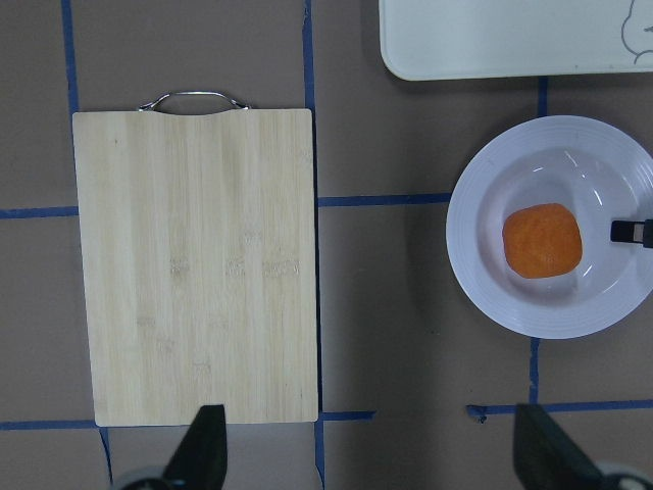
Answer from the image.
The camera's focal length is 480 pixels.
What's the as-the-crow-flies distance from the spot at x=12, y=197 to the spot at x=456, y=16? I need it in cm. Return JSON. Answer: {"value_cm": 47.6}
Could you estimate how far the spot at x=66, y=391 is from the camera? I need it in cm. Return JSON. Answer: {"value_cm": 50.7}
What's the distance to the spot at x=456, y=16 from the camera position? I need it in cm. Return JSON. Answer: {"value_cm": 45.8}
The spot at x=258, y=295 from the spot at x=249, y=382, distance? I need it in cm. Return JSON. Answer: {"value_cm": 9.3}
Estimate the distance that separates the spot at x=303, y=178 and the spot at x=66, y=391. I need it in cm. Return JSON. Answer: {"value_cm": 34.0}
How far does the camera sit from the spot at x=258, y=295? I need it in cm. Return JSON. Answer: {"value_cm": 48.8}
